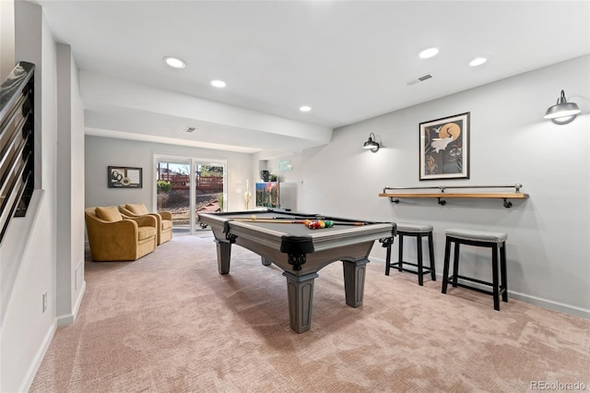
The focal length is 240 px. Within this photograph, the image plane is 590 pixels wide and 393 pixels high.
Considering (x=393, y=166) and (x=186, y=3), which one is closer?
(x=186, y=3)

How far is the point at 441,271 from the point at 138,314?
11.8 feet

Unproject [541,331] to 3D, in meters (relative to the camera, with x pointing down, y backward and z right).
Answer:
(1.14, -2.07, 2.09)

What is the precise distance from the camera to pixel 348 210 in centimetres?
456

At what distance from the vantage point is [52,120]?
6.43ft

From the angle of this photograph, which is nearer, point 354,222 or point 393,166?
point 354,222

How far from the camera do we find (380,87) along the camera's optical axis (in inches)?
118

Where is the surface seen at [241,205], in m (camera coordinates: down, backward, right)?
(0.28, -7.74, -1.67)

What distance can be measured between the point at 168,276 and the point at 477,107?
455 centimetres

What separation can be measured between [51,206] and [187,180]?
4980 mm

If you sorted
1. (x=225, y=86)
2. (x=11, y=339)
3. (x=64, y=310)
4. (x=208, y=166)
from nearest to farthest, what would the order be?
1. (x=11, y=339)
2. (x=64, y=310)
3. (x=225, y=86)
4. (x=208, y=166)

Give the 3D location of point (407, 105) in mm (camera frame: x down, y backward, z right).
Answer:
(-1344, -3625, 1671)

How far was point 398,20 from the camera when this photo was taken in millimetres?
1847

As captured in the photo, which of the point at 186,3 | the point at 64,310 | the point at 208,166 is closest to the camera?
the point at 186,3

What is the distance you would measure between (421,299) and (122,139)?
6.79m

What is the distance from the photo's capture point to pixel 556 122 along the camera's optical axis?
8.04ft

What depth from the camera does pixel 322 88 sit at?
304 cm

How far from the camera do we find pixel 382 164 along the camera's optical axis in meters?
4.04

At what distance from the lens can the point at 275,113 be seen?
3996 mm

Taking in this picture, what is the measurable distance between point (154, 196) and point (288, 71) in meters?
5.23

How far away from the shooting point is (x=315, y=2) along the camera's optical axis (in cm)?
167

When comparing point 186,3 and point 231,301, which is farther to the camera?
point 231,301

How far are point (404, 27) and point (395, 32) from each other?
0.08 m
